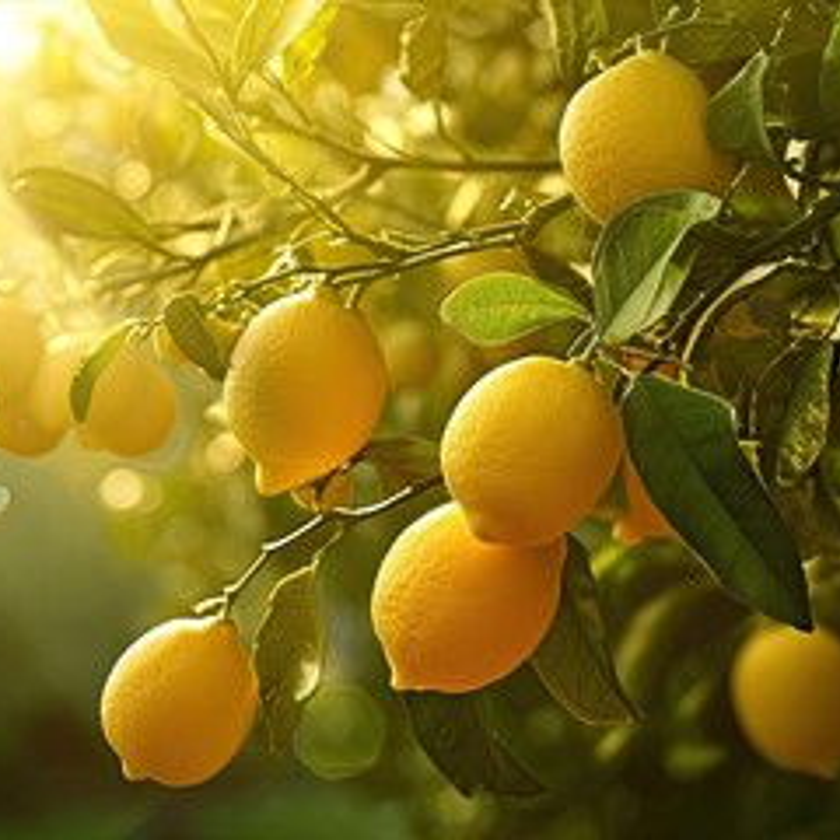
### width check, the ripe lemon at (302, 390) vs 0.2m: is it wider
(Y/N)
N

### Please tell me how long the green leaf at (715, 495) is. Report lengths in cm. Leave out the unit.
10.9

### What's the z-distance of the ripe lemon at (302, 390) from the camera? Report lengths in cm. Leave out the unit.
133.2

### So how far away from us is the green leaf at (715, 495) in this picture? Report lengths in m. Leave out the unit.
1.196

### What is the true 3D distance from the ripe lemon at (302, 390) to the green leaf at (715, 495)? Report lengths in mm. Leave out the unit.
199

